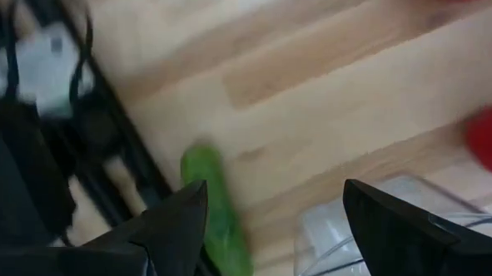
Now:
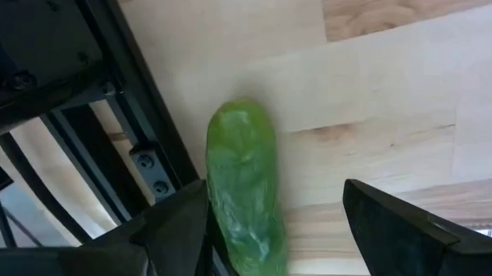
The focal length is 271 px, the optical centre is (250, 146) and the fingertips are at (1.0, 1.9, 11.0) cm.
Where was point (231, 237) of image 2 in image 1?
[208, 234]
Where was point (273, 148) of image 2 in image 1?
[220, 171]
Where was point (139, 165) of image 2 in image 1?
[144, 196]
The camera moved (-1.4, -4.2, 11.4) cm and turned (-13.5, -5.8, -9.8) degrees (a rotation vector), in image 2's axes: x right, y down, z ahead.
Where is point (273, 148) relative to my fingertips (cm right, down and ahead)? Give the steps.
Match in image 1: (220, 171)
Lens distortion: small
With the camera's turn undone = (220, 171) rotated by (13.5, 5.8, 9.8) degrees = (249, 104)
Shift in y = 104 - 148 = -44 px
Pixels from centre = 104 - 146 = -42 px
Depth = (focal length * move down - pixels from centre * move ahead) / shift = (271 * (-4.2) - (-42) * 11.4) / (-44) = (-1138.2 - (-478.8)) / (-44) = -659.4 / (-44) = 15.0 cm
Right of the camera = (x - centre x) * depth / focal length = (273 - 250) * 15.0 / 271 = 1.3 cm
Down from the camera = (y - centre y) * depth / focal length = (148 - 146) * 15.0 / 271 = 0.1 cm
From the fingertips = (right, down, depth) - fingertips = (1.3, 0.1, 15.0) - (1.0, 1.9, 11.0) = (0.3, -1.8, 4.0) cm
Between the fingers? no
